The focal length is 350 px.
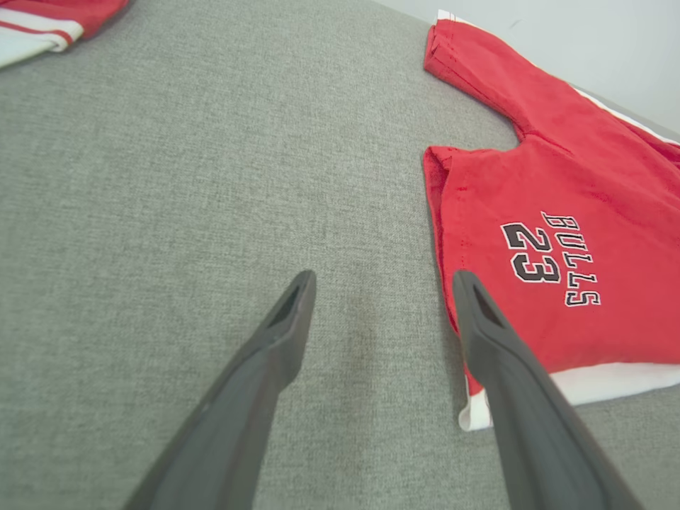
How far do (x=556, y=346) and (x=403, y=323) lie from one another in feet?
0.253

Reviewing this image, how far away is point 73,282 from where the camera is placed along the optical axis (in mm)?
120

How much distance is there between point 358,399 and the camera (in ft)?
0.425

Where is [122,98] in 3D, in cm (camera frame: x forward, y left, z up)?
(15.7, 9.4, 6.8)

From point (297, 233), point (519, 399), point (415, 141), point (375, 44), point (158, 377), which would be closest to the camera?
point (519, 399)

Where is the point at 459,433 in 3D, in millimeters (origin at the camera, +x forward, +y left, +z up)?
(134, -47, -71)

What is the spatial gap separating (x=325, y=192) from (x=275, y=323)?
3.39 inches

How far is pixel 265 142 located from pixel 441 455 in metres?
0.152

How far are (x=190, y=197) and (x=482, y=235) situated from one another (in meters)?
0.134

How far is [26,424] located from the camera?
10.4 cm

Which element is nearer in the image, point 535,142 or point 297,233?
point 297,233

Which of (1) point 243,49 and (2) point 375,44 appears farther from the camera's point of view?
(2) point 375,44

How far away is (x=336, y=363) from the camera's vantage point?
0.132m

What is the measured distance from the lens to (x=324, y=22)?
0.246m

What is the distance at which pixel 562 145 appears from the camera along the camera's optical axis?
0.229 meters

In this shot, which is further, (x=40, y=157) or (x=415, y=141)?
(x=415, y=141)

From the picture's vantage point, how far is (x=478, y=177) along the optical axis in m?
0.184

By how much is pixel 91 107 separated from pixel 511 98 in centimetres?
24.6

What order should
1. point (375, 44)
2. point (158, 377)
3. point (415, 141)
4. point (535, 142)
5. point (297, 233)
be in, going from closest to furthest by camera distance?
point (158, 377) < point (297, 233) < point (415, 141) < point (535, 142) < point (375, 44)

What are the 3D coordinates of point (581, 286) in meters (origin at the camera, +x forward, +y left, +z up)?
(0.176, -0.131, -0.017)

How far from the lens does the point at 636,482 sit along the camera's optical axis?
154 millimetres

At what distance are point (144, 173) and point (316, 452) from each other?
0.400ft

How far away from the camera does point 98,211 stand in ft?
0.432
